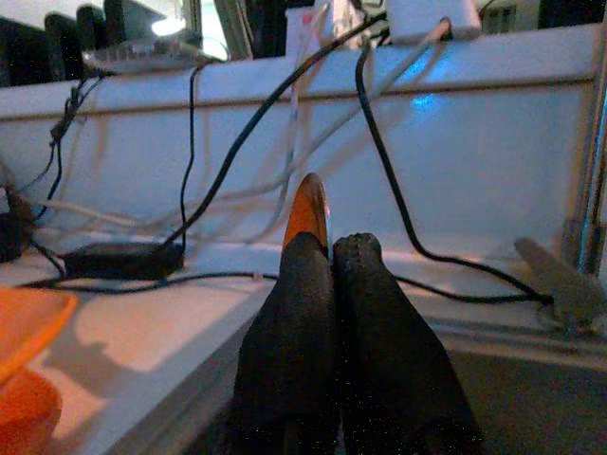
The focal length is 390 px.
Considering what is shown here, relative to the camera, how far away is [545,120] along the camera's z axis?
329 mm

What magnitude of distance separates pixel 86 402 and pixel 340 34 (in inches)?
14.54

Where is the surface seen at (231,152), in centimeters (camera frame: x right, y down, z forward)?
(-6.3, -6.4, 34.3)

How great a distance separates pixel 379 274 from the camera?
0.08 metres

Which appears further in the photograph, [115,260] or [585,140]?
[115,260]

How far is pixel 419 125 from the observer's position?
0.36 meters

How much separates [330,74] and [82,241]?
42.0 cm

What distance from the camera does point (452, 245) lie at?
1.245 feet

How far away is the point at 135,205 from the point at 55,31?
1.031ft

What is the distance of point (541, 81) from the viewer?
0.32 m

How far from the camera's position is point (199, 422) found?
9.01 inches

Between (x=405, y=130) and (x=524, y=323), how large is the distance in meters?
0.20

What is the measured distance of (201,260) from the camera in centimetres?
46.8

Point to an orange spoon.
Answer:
(308, 211)

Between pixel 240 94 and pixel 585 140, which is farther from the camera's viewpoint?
pixel 240 94

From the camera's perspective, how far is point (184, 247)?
0.47 meters

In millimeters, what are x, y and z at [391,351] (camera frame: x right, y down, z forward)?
(14, 21, 60)

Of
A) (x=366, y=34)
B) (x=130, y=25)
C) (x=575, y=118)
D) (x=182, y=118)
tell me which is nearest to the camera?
(x=575, y=118)
